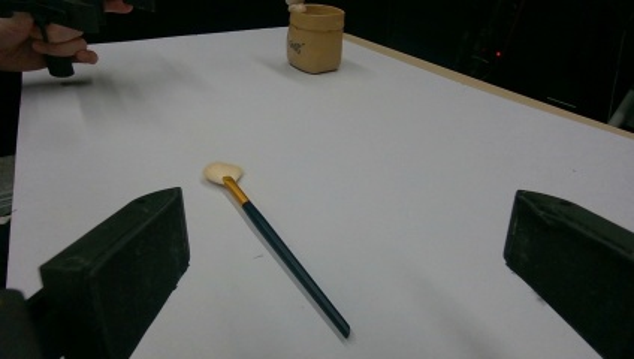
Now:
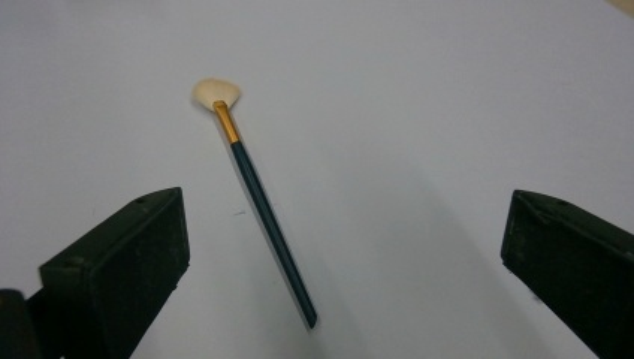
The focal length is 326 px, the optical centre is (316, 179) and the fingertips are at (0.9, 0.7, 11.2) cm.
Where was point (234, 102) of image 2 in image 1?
[239, 177]
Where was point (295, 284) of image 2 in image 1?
[323, 304]
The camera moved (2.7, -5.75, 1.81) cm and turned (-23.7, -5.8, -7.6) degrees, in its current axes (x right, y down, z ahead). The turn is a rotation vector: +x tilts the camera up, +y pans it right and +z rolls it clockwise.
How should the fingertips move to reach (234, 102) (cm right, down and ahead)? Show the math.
In image 1: (239, 177)
Lens distortion: small
Without the rotation = (239, 177) rotated by (23.7, 5.8, 7.6) degrees = (278, 26)
Shift in y = 26 - 102 = -76 px
Pixels from centre = 26 - 179 = -153 px
Depth = (focal length · move down - pixels from centre · move ahead) / shift = (326 · (-5.75) - (-153) · 1.81) / (-76) = (-1874.5 - (-276.93)) / (-76) = -1597.57 / (-76) = 21.0 cm
Right of the camera = (x - centre x) · depth / focal length = (234 - 316) · 21.0 / 326 = -5.3 cm
Down from the camera = (y - centre y) · depth / focal length = (102 - 179) · 21.0 / 326 = -5.0 cm
Offset = (right, down, depth) - fingertips = (-5.3, -5.0, 21.0) - (0.9, 0.7, 11.2) = (-6.2, -5.7, 9.8) cm
Between the fingers? no
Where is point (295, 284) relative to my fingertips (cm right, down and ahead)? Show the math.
In image 1: (323, 304)
Lens distortion: small
Without the rotation = (323, 304) rotated by (23.7, 5.8, 7.6) degrees = (348, 166)
Shift in y = 166 - 284 = -118 px
Pixels from centre = 166 - 179 = -13 px
Depth = (focal length · move down - pixels from centre · move ahead) / shift = (326 · (-5.75) - (-13) · 1.81) / (-118) = (-1874.5 - (-23.53)) / (-118) = -1850.97 / (-118) = 15.7 cm
Right of the camera = (x - centre x) · depth / focal length = (295 - 316) · 15.7 / 326 = -1.0 cm
Down from the camera = (y - centre y) · depth / focal length = (284 - 179) · 15.7 / 326 = 5.1 cm
Offset = (right, down, depth) - fingertips = (-1.0, 5.1, 15.7) - (0.9, 0.7, 11.2) = (-1.9, 4.4, 4.5) cm
Between the fingers? no
